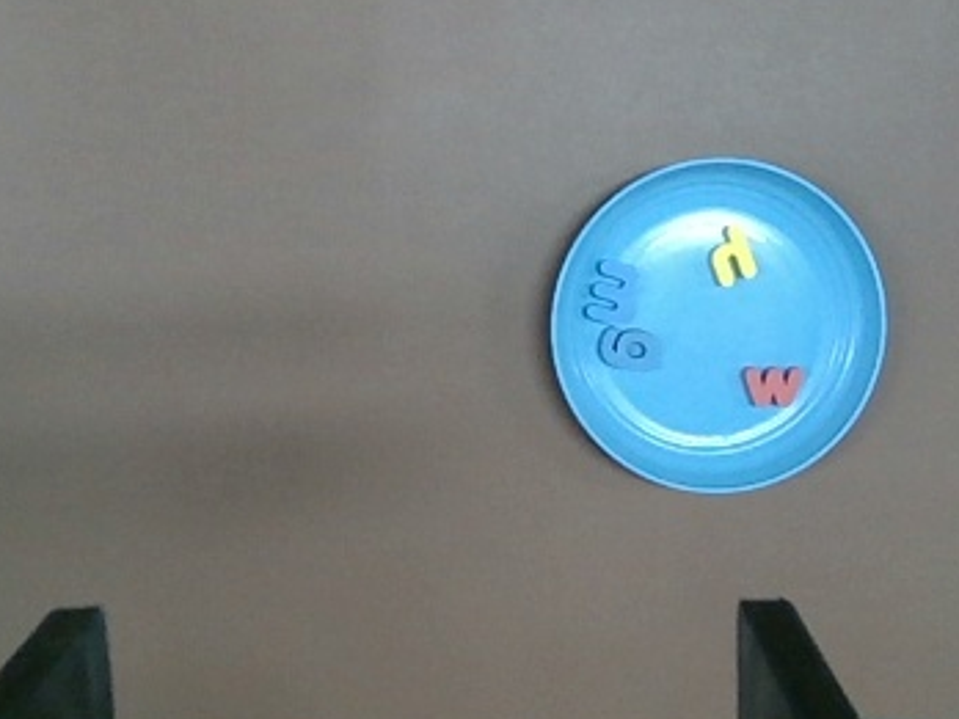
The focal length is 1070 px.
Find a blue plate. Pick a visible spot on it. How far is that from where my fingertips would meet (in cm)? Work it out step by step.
Where the fingertips would meet: at (426, 618), depth ≈ 16.4 cm
Blue plate: at (720, 315), depth ≈ 64.3 cm
Forward = object depth - fingertip depth = 64.3 - 16.4 = 47.9 cm
Right of the fingertips ≈ 14.6 cm
Down from the fingertips ≈ -0.9 cm
Distance = √(forward² + right² + down²) = √(47.9² + 14.6² + (-0.9)²) = 50.1 cm
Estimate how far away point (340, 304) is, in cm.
63.9
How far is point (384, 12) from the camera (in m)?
0.629
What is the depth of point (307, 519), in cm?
64.7
